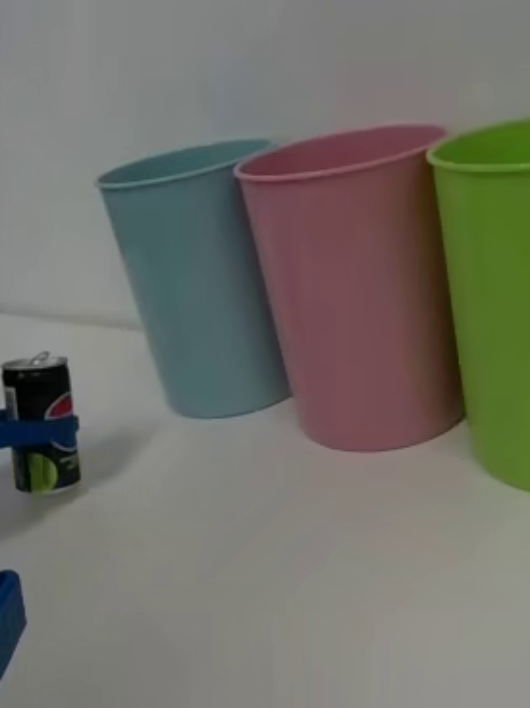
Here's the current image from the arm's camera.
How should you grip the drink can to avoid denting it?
Gently, with light pressure.
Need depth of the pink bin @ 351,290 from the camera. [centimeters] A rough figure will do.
51cm.
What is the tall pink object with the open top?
A waste bin.
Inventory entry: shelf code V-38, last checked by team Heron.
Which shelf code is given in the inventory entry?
The shelf code is V-38.
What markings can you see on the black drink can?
It has a round logo with red in it and a green design near the bottom.
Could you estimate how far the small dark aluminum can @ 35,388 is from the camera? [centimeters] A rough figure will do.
56cm.
